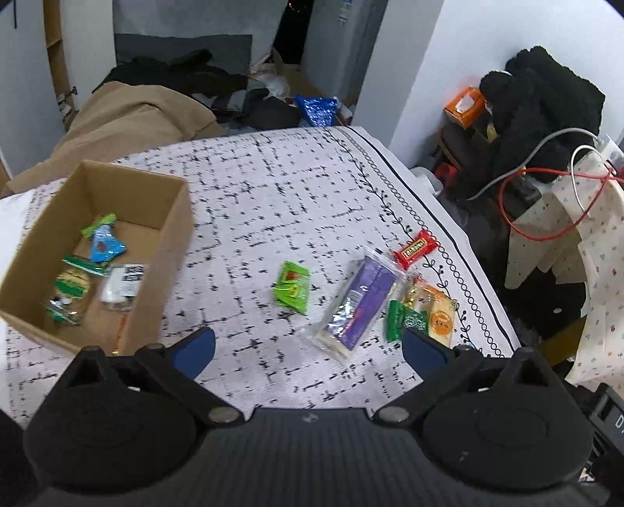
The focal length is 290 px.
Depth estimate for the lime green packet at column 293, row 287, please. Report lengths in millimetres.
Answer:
Roughly 300 mm from the viewpoint.
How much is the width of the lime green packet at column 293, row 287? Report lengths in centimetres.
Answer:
Approximately 3.9 cm.
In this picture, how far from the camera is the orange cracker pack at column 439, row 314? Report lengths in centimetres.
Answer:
31.6 cm from the camera.
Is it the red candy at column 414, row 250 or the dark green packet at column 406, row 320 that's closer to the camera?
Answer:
The dark green packet is closer.
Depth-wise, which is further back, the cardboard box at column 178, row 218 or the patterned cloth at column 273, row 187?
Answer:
Looks like the patterned cloth.
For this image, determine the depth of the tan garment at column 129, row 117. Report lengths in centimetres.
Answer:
Somewhere near 58.3 cm.
